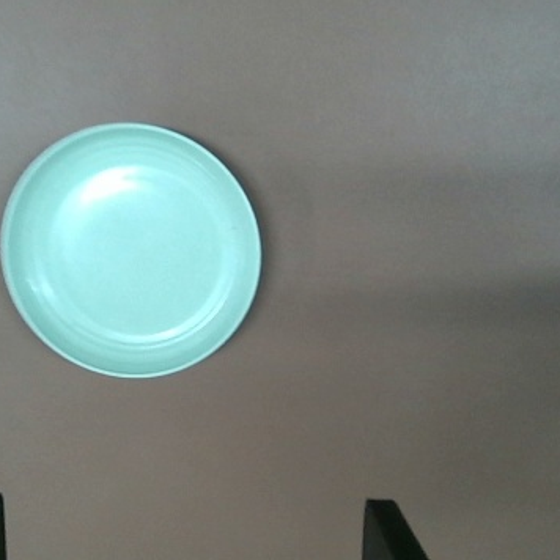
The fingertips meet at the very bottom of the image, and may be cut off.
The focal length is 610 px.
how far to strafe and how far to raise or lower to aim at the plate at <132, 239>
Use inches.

The move is 2 inches left and 3 inches up.

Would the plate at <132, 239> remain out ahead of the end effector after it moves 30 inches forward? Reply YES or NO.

NO

